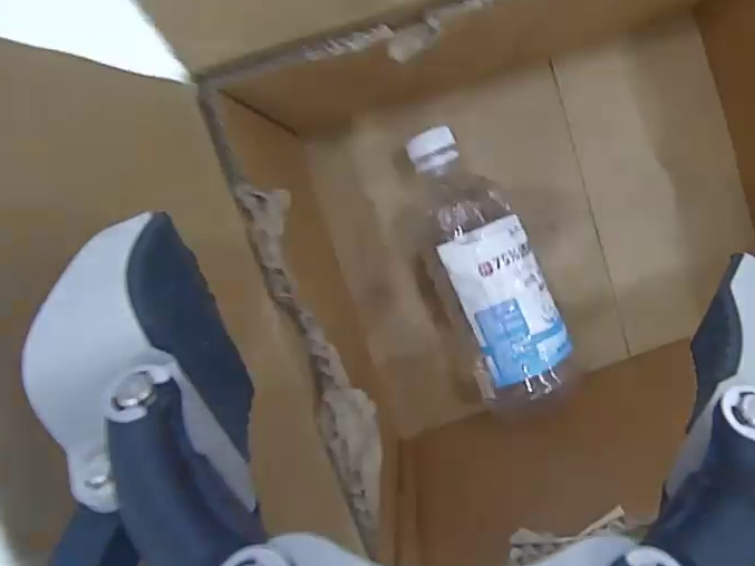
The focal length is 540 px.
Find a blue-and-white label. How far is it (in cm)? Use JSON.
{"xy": [493, 270], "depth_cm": 30.7}
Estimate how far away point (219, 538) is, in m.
0.07
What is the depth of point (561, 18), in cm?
27.0
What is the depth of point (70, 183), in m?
0.13
